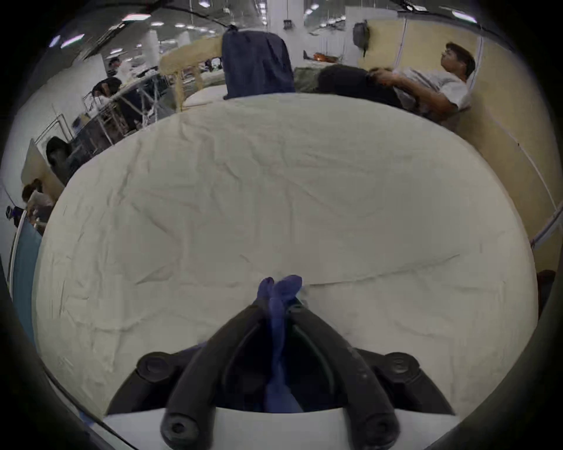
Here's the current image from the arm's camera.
point [286, 165] or point [336, 301] farther away - Point [286, 165].
depth to point [241, 172] - 0.199 m.
viewer distance to point [313, 202] - 0.172 m.
depth at point [397, 273] - 0.130 m.
point [403, 284] camera distance - 0.124 m.
point [298, 224] depth estimate - 0.159 m.
point [397, 273] to point [286, 165] straight line - 0.177 m.
